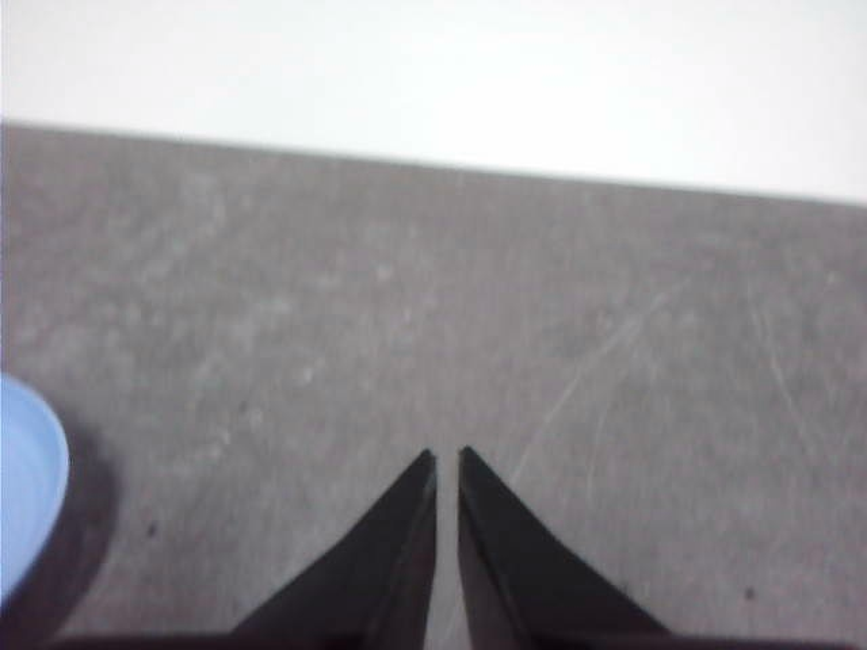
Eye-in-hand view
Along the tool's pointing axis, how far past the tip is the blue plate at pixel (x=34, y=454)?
123 mm.
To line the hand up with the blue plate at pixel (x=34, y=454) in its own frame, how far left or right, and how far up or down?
178 mm to the left and 77 mm down.
